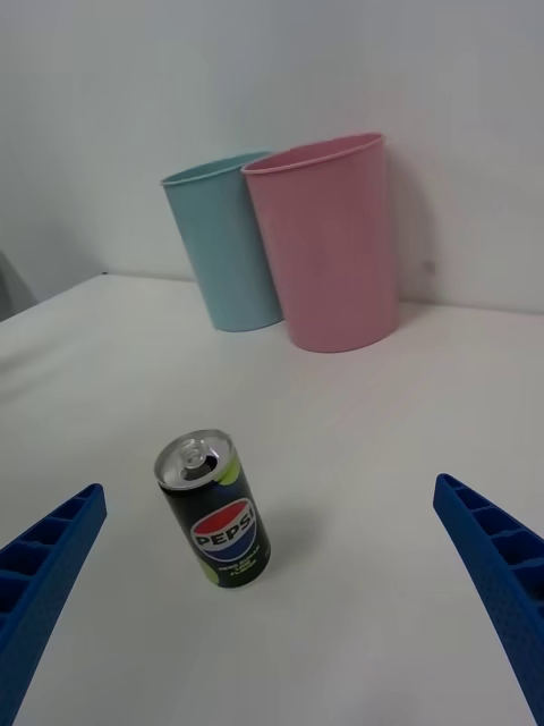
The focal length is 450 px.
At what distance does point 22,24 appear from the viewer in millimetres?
850

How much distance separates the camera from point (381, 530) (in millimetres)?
320

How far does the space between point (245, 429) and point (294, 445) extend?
6.2cm

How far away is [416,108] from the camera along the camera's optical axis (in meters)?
0.487

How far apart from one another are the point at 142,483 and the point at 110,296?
643 mm

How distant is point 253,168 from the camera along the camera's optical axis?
0.538 m

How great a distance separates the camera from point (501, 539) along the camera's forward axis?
0.108 metres

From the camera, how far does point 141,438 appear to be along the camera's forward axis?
490mm

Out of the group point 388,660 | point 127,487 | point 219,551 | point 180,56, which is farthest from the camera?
point 180,56

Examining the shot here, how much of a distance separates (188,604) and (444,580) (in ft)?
0.562

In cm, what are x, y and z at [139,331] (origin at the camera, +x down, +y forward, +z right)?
(-5.9, 75.9, -21.7)

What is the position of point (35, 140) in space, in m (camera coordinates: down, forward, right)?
(-0.534, 1.039, -0.547)

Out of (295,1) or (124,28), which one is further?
(124,28)

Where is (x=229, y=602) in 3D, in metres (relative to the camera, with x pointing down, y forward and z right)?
(0.160, 0.300, -0.026)

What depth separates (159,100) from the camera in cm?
72.5

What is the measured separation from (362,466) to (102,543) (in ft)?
0.747

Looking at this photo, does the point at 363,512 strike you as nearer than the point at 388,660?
No

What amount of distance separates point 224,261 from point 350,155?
228 mm

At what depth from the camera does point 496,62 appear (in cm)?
42.2

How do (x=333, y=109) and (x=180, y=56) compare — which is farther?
(x=180, y=56)

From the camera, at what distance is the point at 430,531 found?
31.0 cm

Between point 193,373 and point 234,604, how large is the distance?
1.096 feet

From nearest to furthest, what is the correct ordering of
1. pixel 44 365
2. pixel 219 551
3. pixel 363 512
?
pixel 219 551
pixel 363 512
pixel 44 365
